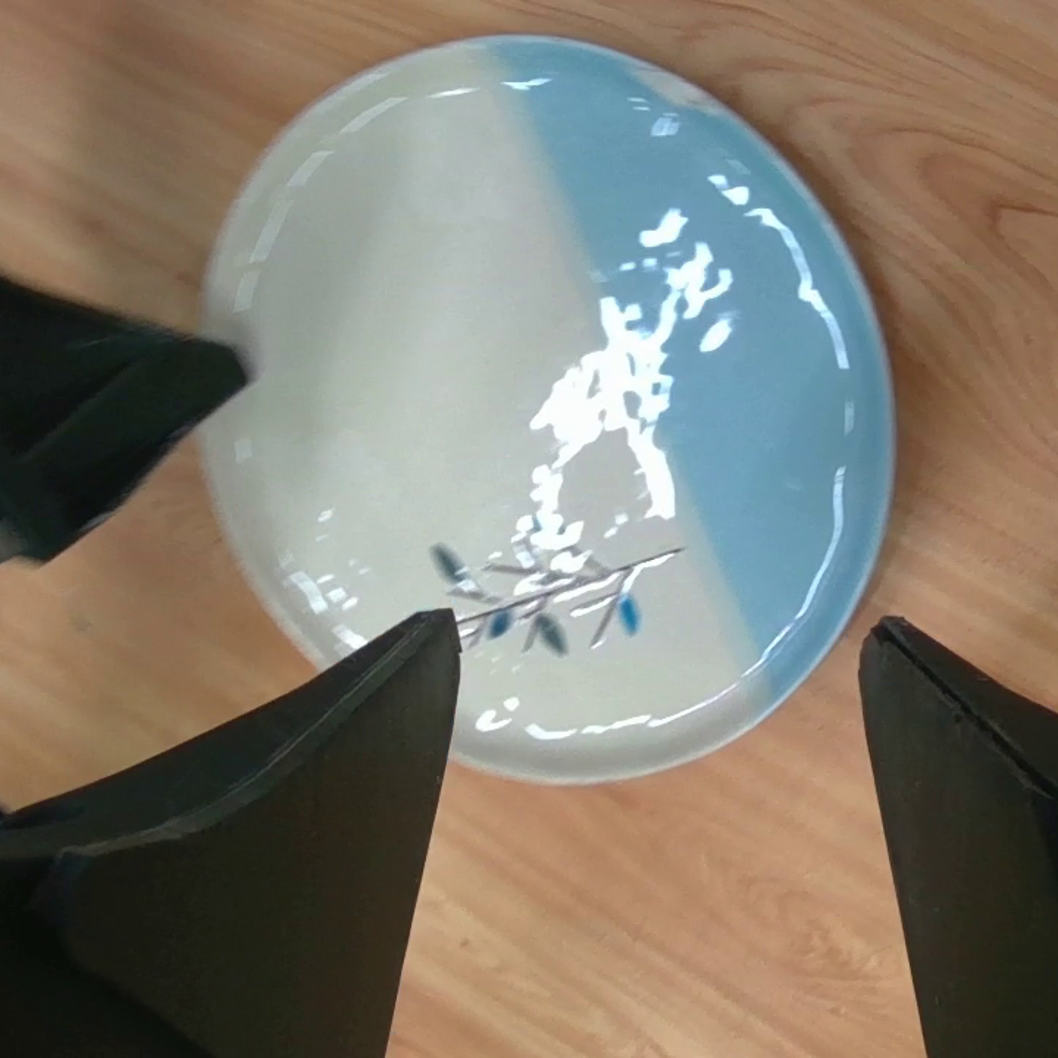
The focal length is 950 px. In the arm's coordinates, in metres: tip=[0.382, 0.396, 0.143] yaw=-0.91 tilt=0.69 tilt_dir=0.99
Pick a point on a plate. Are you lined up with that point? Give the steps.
Plate: at (554, 435)
Going straight down, the gripper lands at: (768, 496)
Offset right in the picture ~ -0.061 m
Offset up in the picture ~ 0.014 m
Picture right, in the arm's axes = (cos(yaw), sin(yaw)) = (cos(-0.91), sin(-0.91)) = (0.614, -0.790)
Picture up, in the arm's axes = (-sin(yaw), cos(yaw)) = (0.790, 0.614)
Move = offset right * picture right + offset up * picture up = -0.061 * (0.614, -0.790) + 0.014 * (0.790, 0.614) = (-0.026, 0.057) m
Goal = tip + move = (0.382, 0.396) + (-0.026, 0.057) = (0.356, 0.453) m
Length of the move = sqrt((-0.026)**2 + 0.057**2) = 0.063 m
Lined up (within 0.02 m)? 0.063 >= 0.02, so no
